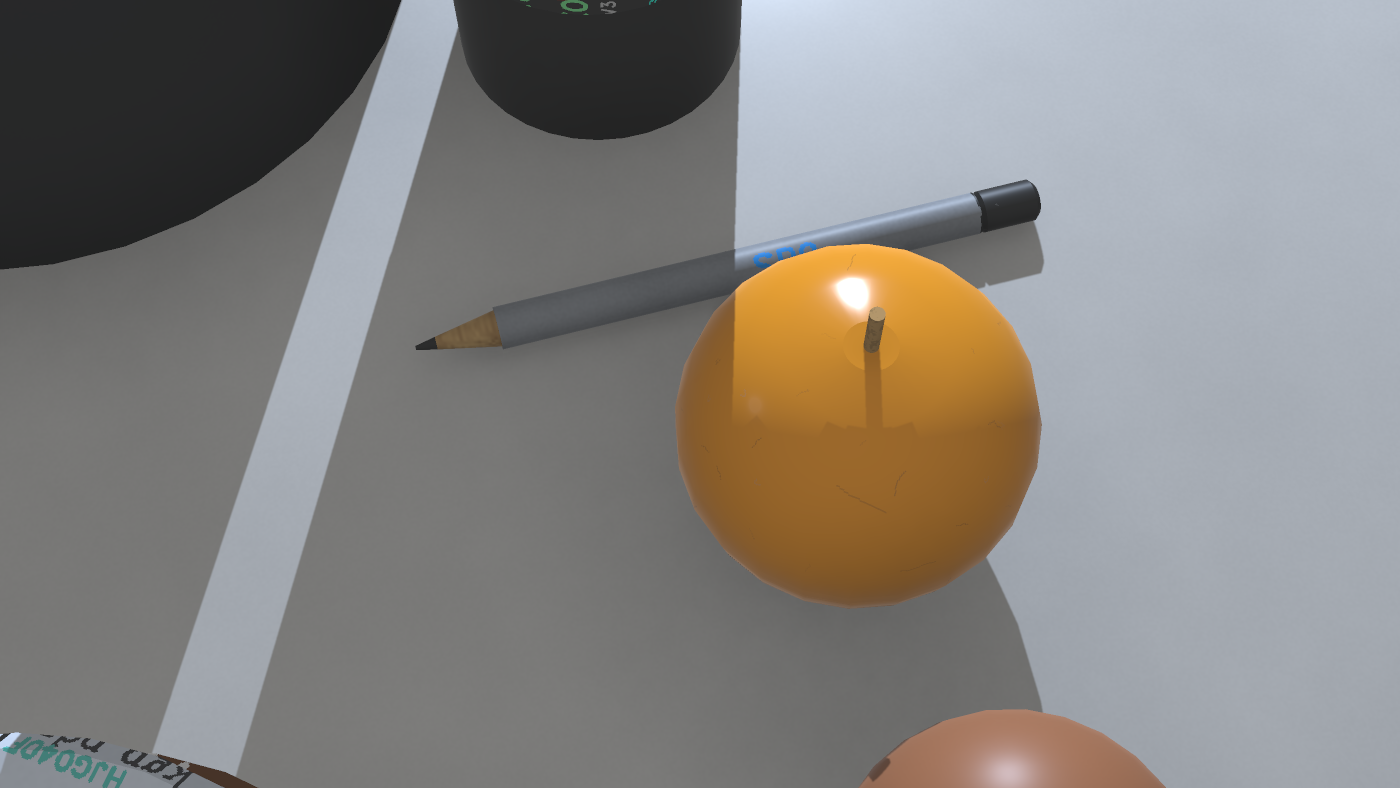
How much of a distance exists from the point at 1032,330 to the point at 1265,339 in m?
0.045

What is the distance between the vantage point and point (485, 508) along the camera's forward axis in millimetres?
320

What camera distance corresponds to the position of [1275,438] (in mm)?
327

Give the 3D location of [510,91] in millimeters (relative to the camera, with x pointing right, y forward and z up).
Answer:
(-38, 352, 61)

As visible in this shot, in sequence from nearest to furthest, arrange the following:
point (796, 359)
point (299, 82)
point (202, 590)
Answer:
1. point (796, 359)
2. point (202, 590)
3. point (299, 82)

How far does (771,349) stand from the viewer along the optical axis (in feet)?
0.897

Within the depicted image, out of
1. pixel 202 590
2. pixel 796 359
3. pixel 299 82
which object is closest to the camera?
pixel 796 359

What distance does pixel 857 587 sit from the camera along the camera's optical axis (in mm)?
278

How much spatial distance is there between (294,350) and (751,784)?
121 mm

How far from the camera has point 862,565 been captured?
274 millimetres

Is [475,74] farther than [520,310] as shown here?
Yes

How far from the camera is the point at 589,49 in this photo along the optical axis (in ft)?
1.084

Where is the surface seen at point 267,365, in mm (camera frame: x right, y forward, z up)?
(-83, 333, 5)

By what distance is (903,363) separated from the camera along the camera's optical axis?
0.269 meters

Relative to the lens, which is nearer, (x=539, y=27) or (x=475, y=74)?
(x=539, y=27)

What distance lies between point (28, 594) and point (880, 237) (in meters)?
0.172

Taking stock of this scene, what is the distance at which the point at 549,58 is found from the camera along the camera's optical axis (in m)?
0.335

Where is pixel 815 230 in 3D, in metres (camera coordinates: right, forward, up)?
(0.023, 0.339, 0.032)

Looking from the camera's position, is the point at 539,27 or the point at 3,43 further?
the point at 539,27

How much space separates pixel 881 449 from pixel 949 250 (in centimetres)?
9.0

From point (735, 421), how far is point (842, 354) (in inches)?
0.79

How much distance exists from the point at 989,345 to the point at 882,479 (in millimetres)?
29

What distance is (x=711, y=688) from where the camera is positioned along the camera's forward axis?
304 mm
